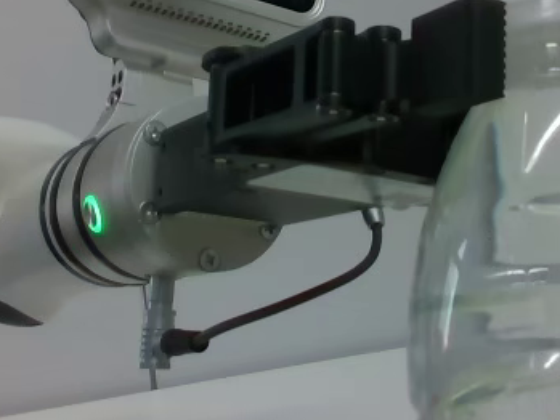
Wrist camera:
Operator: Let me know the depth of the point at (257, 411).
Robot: 72 cm
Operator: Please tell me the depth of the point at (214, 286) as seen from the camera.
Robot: 79 cm
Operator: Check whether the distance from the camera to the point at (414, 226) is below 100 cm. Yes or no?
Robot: yes
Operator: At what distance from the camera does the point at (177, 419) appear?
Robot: 72 cm
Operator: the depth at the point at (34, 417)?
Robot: 75 cm
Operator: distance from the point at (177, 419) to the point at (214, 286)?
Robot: 11 cm
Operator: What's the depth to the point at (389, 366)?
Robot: 79 cm
